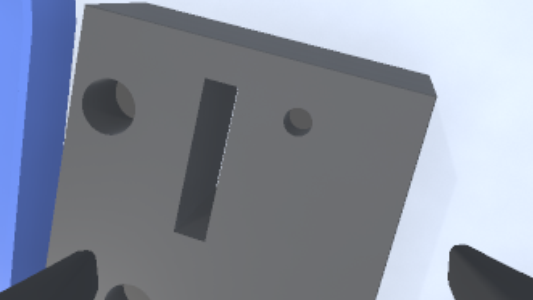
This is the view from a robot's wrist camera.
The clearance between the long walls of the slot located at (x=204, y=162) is 1.4 centimeters.
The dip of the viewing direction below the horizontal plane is 70°.
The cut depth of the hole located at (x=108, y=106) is 3.0 centimeters.
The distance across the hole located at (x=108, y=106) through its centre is 2.4 centimeters.
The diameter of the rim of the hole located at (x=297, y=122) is 1.2 centimeters.
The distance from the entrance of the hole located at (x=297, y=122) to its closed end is 1.3 centimeters.
